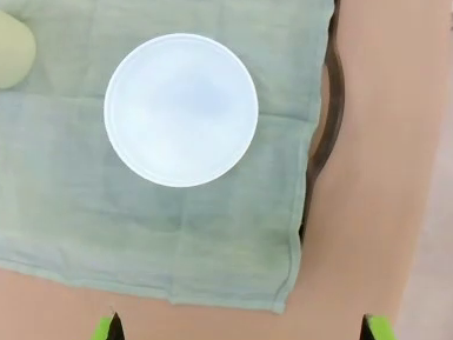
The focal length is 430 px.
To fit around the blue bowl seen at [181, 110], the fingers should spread 11.4 cm.
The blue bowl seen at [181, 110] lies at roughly 30.6 cm from the camera.
